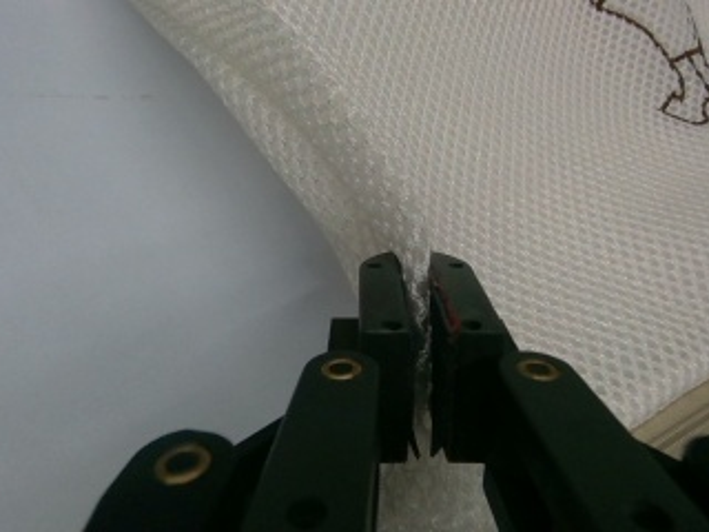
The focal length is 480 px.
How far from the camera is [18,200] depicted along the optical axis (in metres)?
0.15

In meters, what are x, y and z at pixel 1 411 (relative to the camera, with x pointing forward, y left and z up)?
(0.130, 0.095, -0.039)

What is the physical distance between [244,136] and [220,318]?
6.7 cm

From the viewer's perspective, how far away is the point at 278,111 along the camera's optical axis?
0.472ft

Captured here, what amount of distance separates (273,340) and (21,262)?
0.259ft

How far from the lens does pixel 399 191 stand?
0.12 meters

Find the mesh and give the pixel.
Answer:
[561,167]

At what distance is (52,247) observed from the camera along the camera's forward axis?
0.486ft

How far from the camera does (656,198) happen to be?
187 mm

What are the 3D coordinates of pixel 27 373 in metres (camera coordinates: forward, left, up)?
(0.134, 0.091, -0.030)

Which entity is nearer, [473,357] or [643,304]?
[473,357]

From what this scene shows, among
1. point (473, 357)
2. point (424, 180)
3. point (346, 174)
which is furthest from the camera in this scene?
point (424, 180)

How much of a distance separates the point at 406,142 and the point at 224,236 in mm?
72

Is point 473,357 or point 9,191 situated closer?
point 473,357

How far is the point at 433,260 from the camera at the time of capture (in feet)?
0.37

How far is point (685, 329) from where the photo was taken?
160 millimetres

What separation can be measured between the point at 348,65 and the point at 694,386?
0.517 feet

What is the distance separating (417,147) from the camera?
175 mm
